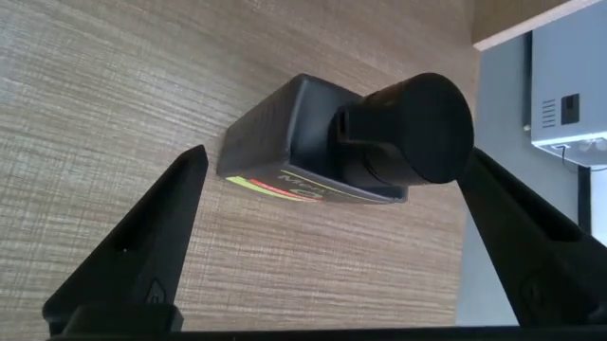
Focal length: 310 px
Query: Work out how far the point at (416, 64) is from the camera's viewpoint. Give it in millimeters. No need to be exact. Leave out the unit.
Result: 273
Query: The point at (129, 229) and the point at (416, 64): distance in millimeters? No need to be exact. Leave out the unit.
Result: 266
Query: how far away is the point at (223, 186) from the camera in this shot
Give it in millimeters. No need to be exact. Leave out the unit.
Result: 181
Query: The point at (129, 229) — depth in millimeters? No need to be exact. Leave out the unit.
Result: 78
